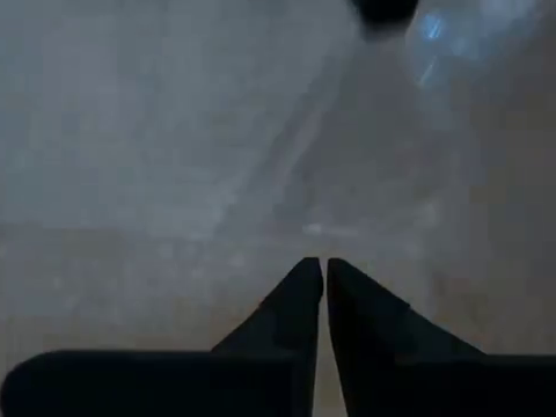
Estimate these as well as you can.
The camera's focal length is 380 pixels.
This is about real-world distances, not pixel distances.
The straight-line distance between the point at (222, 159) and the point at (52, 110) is 82 mm.
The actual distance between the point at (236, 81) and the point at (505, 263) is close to 153 mm.
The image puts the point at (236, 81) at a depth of 185 mm.
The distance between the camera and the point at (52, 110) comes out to 173 mm.
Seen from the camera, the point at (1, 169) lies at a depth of 163 mm.
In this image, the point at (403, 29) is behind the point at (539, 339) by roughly 46 mm.
